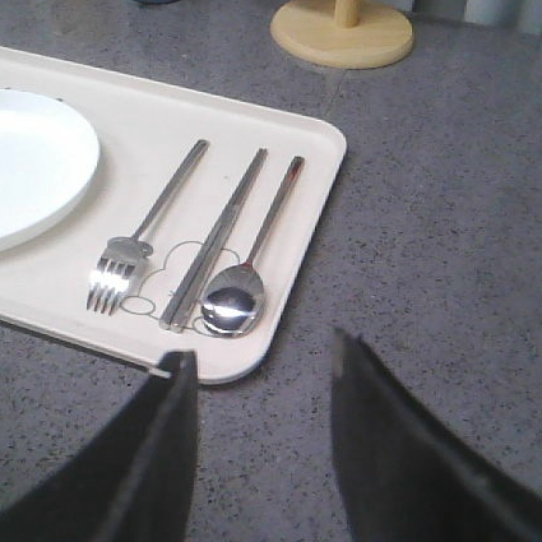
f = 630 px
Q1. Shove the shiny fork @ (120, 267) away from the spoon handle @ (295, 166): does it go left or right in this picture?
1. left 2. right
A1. 1. left

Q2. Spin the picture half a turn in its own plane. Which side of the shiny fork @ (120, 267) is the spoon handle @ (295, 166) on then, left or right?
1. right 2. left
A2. 2. left

